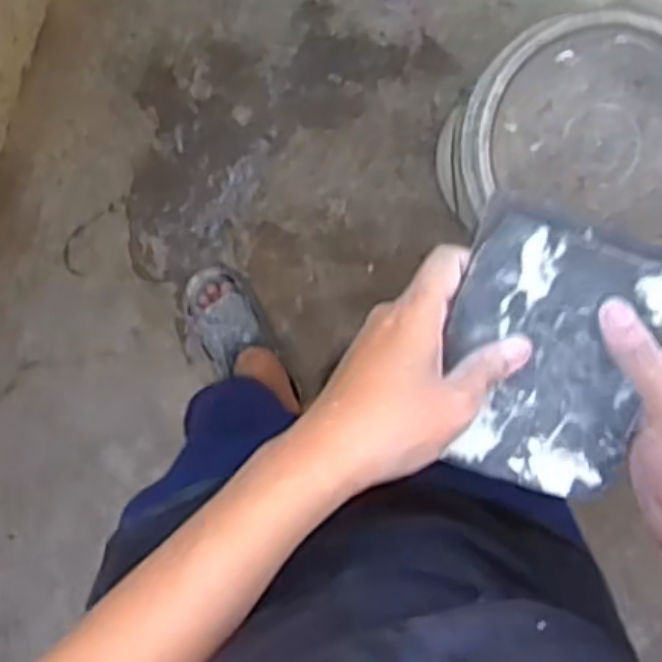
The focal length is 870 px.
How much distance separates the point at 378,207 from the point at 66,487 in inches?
27.58

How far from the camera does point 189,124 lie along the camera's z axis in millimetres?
1364

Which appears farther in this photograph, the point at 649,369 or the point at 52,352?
the point at 52,352

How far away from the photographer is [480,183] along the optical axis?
1027mm

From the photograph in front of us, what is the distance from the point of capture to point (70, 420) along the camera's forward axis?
1.445 metres

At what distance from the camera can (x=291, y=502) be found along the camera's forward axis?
1.334ft

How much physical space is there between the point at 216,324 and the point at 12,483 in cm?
46.1

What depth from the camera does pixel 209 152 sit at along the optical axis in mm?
1375

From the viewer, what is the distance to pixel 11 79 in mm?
1258

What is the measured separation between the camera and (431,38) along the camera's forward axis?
54.12 inches

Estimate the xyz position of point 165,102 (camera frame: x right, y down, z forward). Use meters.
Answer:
(-0.262, -0.360, 1.356)

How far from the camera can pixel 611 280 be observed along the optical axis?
1.528 feet

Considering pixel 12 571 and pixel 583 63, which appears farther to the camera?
pixel 12 571

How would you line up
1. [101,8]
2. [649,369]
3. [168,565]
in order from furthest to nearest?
[101,8] > [649,369] > [168,565]

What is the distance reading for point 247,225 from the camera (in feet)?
4.569

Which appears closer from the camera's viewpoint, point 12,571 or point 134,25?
point 134,25

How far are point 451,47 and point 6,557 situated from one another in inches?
44.12

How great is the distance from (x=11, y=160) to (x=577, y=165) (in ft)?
2.773

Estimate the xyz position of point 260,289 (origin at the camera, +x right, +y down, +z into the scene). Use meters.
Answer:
(-0.113, -0.067, 1.400)

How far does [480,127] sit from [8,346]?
851 mm

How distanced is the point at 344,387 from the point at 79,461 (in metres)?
1.128

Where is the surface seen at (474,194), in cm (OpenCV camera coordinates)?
(17.3, -16.6, 104.5)

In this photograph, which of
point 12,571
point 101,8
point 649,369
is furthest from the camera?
point 12,571
